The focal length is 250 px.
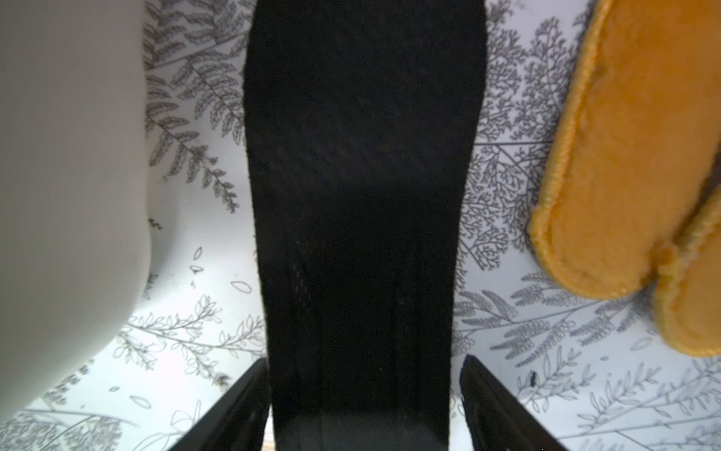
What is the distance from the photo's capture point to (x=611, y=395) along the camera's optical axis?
4.19 inches

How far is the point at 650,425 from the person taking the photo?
10.9 centimetres

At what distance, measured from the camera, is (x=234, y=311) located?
0.322 ft

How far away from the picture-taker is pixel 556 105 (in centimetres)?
9.1

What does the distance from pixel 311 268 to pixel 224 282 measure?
38 millimetres

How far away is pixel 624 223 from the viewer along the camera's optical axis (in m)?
0.089

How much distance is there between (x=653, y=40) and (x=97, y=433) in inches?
9.63

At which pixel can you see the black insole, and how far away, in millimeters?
(363, 176), 84 millimeters

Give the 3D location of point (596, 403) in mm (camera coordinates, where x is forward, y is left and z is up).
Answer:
(107, -99, -69)

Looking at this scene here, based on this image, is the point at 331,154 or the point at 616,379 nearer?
the point at 331,154

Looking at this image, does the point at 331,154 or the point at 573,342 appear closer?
the point at 331,154

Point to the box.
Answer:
(59, 176)

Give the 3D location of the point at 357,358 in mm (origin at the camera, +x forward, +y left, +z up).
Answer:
(89, 2, -43)

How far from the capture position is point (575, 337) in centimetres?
10.3

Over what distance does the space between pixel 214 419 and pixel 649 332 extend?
0.529 ft

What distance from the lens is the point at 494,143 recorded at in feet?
0.301

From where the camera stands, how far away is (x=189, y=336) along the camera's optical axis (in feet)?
0.325
